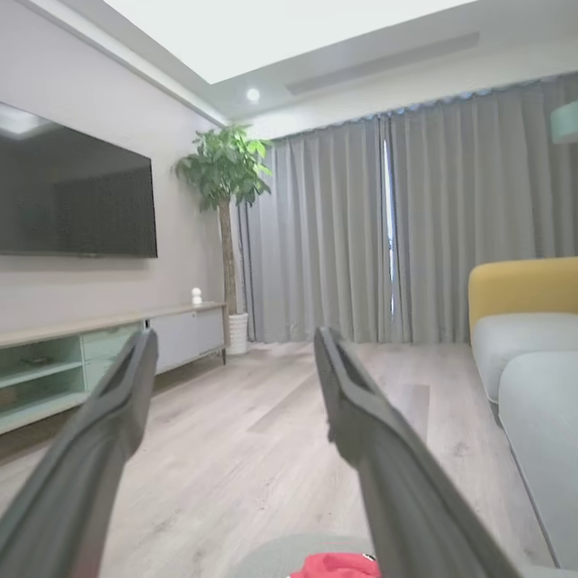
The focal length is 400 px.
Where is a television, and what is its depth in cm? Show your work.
Pixel: (65, 183)
Edge pixels: (64, 254), (66, 126)
Size in the image = sqrt((66 - 64)^2 + (254 - 126)^2) = 128 px
Actual size ≈ 70.7 cm
Depth = focal length * actual size / size in the image = 400 * 70.7 / 128 = 220.9 cm
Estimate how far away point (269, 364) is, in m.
3.01
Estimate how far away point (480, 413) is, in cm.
176.2
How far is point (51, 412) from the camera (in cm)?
171.2
